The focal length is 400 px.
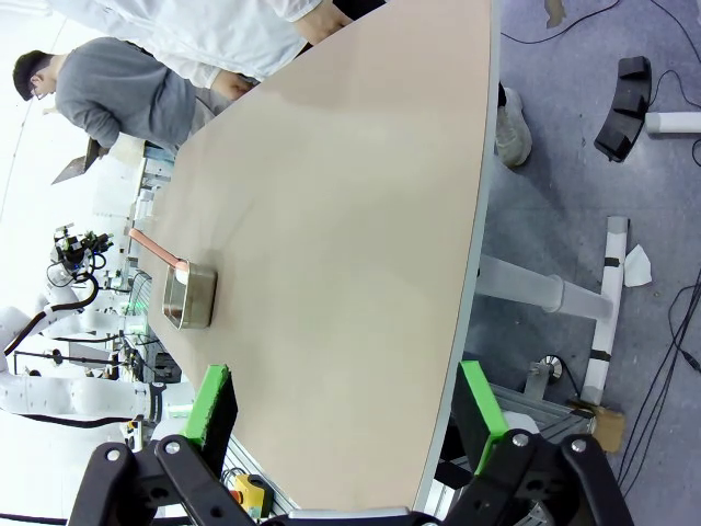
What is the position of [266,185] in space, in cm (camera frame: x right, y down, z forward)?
(-12.8, -12.6, 57.2)

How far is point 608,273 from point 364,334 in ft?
2.869

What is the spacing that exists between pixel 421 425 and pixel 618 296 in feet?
2.891

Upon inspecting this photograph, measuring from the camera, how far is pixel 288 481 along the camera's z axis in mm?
419

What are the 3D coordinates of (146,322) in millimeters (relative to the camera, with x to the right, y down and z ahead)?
(-1179, 299, 2046)

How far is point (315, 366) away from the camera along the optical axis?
40.9 cm

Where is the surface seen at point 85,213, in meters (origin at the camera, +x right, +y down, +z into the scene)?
(-2.893, -0.620, 3.601)

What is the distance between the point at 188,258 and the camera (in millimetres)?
855

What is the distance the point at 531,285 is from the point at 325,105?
412 mm

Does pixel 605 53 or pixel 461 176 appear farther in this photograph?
pixel 605 53

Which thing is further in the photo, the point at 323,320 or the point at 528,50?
the point at 528,50

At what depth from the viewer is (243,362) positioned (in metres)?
0.550

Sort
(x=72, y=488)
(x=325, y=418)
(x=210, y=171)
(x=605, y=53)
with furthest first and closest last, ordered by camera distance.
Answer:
(x=72, y=488) → (x=605, y=53) → (x=210, y=171) → (x=325, y=418)

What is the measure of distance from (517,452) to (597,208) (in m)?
1.123

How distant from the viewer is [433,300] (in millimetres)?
301

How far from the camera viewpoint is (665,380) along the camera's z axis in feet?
2.507

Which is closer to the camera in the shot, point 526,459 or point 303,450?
point 526,459

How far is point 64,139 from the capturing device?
3.316m

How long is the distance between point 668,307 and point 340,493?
0.943 m

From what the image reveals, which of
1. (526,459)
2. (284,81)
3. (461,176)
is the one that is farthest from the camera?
(284,81)

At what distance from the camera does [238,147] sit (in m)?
0.705

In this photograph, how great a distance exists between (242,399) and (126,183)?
4.228 m

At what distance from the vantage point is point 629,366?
84.7cm
